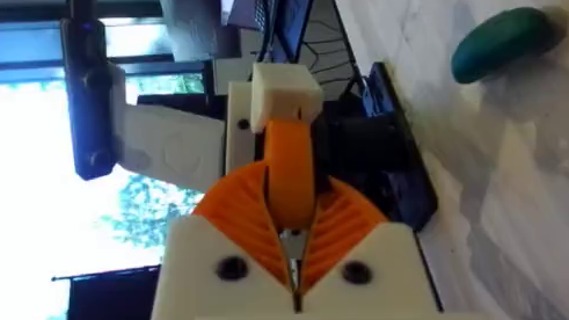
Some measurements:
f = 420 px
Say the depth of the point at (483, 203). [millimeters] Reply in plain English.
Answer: The picture puts the point at (483, 203) at a depth of 330 millimetres.
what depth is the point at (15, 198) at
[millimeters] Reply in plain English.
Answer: The point at (15, 198) appears at a camera distance of 2617 millimetres.
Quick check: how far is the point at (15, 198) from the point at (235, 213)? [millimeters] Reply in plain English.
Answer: The Euclidean distance from the point at (15, 198) to the point at (235, 213) measures 2950 millimetres.
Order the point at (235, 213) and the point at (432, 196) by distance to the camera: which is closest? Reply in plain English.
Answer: Weighing the point at (235, 213) against the point at (432, 196) for camera distance, the nearer is the point at (235, 213).
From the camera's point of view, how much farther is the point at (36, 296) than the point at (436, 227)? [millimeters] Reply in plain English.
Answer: The depth gap between the point at (436, 227) and the farther point at (36, 296) is 2030 millimetres.
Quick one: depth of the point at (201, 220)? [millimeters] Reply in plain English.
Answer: The picture puts the point at (201, 220) at a depth of 158 millimetres.
